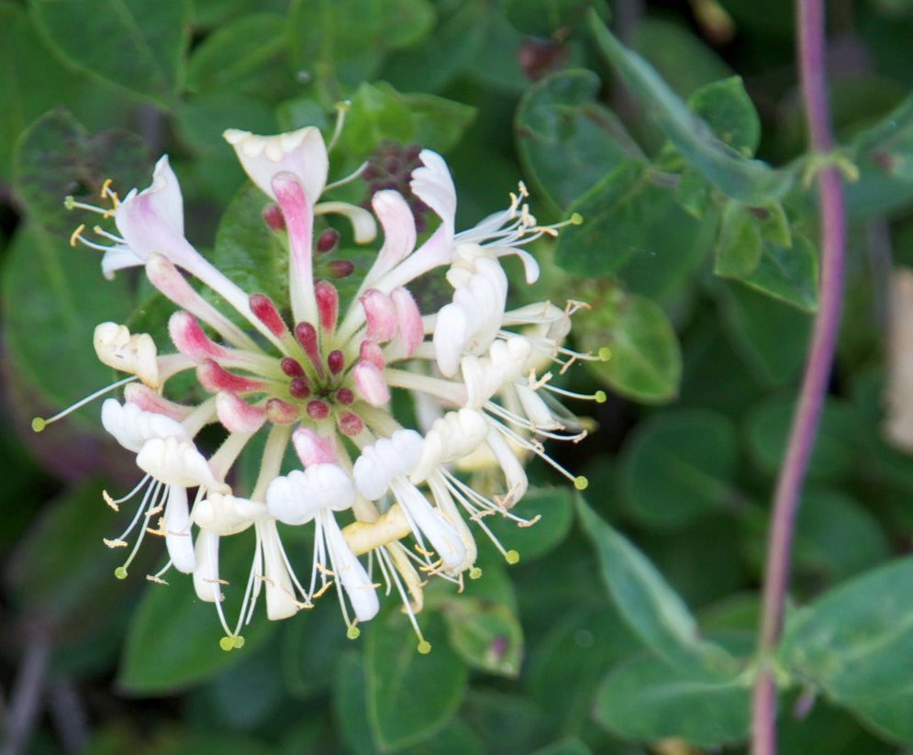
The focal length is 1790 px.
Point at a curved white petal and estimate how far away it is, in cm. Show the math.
Position in the image: (283, 158)
Edge pixels: (225, 139), (328, 169)
Size in the image = sqrt((328 - 225)**2 + (169 - 139)**2) = 107 px
Physical size ~ 1.3 cm
Depth = focal length * physical size / size in the image = 1790 * 1.3 / 107 = 21.7 cm
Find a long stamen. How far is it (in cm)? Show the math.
Position in the image: (79, 404)
Edge pixels: (32, 427), (135, 375)
Size in the image = sqrt((135 - 32)**2 + (427 - 375)**2) = 115 px
Physical size ~ 1.4 cm
Depth = focal length * physical size / size in the image = 1790 * 1.4 / 115 = 21.8 cm
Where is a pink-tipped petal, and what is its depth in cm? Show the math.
Position in the image: (297, 243)
Edge pixels: (286, 172), (306, 320)
Size in the image = sqrt((306 - 286)**2 + (320 - 172)**2) = 149 px
Physical size ~ 1.8 cm
Depth = focal length * physical size / size in the image = 1790 * 1.8 / 149 = 21.6 cm
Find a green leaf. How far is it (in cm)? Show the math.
Position in the image: (691, 129)
Edge pixels: (590, 27), (768, 199)
Size in the image = sqrt((768 - 590)**2 + (199 - 27)**2) = 248 px
Physical size ~ 3.2 cm
Depth = focal length * physical size / size in the image = 1790 * 3.2 / 248 = 23.1 cm
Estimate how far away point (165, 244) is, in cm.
21.6
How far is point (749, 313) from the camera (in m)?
0.301
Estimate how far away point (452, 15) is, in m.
0.292
